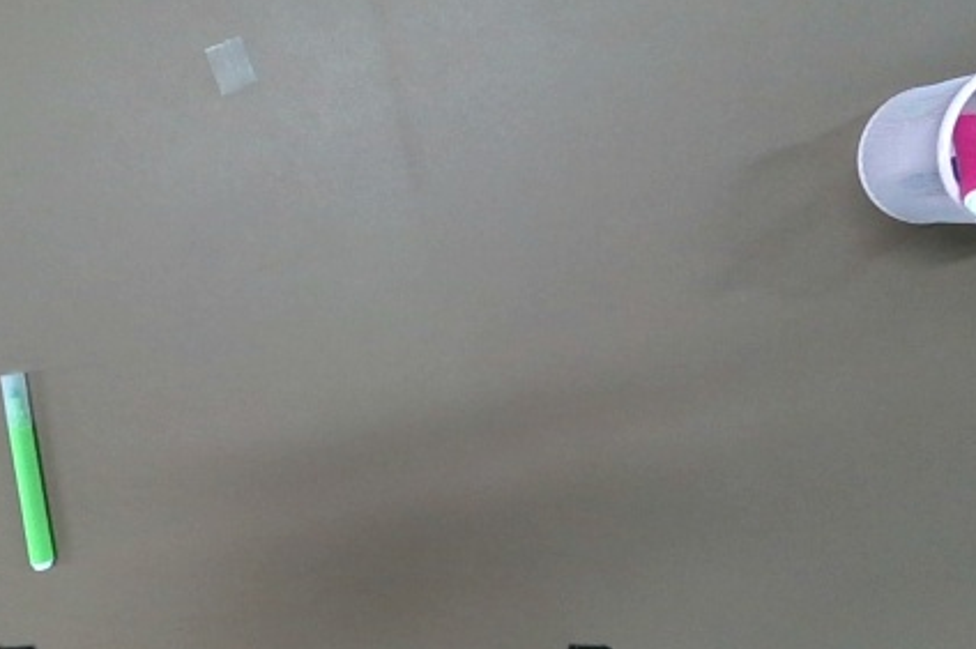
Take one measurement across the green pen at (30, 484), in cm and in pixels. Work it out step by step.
Actual span ≈ 13.2 cm
Endpoints: (12, 373), (44, 568)
Apparent span = √((44 - 12)² + (568 - 373)²) = 198 px
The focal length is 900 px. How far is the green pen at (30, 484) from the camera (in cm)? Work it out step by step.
Distance = focal length · actual span / apparent span = 900 · 13.2 / 198 = 60.0 cm
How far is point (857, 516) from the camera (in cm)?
56.2
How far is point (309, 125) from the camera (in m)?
0.552
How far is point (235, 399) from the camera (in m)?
0.576
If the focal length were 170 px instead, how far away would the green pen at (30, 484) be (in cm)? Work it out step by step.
Distance = focal length · actual span / apparent span = 170 · 13.2 / 198 = 11.3 cm
